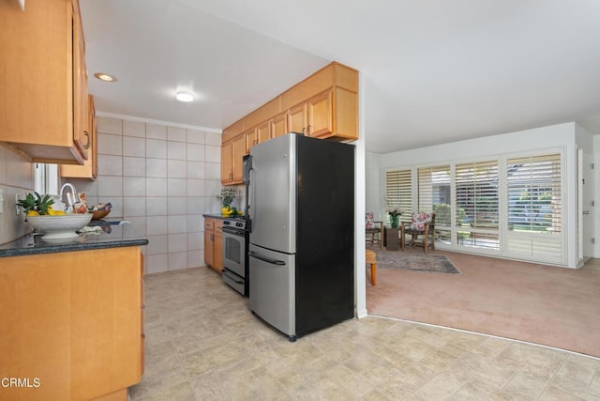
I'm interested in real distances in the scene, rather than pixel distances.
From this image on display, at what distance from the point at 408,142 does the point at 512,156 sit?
1808mm

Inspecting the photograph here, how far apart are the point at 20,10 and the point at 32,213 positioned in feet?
3.29

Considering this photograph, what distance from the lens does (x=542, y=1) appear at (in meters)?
1.68

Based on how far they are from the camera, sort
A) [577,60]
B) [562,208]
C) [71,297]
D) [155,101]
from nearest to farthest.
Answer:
[71,297] < [577,60] < [155,101] < [562,208]

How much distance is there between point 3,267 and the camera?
1.19 metres

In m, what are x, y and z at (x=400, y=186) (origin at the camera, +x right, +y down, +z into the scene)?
(2.51, -0.35, 6.71)

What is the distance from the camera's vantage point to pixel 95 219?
318cm

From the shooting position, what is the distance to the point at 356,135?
8.29 ft

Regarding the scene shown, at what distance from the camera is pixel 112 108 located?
361 centimetres

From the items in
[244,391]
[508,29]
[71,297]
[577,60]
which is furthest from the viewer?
[577,60]

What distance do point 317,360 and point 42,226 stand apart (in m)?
1.87

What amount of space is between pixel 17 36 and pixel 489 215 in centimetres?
633

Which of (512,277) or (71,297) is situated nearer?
(71,297)

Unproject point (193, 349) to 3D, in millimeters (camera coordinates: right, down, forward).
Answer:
(-808, 1133, 2045)

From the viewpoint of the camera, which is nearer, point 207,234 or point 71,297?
point 71,297

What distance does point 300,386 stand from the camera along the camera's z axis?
1629 mm

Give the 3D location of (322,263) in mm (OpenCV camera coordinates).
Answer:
(189, 538, 2305)

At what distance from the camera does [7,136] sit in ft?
3.95

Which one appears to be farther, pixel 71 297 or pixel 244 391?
pixel 244 391

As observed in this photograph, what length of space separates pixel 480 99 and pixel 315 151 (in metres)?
2.49

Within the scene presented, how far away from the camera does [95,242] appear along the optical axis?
1405 mm

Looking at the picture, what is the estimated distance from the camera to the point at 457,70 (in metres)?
2.62

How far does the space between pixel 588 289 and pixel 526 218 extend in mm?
1624
